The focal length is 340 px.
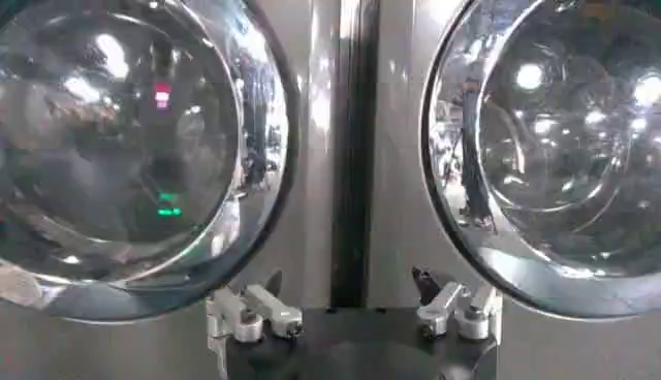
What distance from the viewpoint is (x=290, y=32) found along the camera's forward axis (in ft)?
1.61

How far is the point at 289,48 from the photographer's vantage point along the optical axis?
493mm
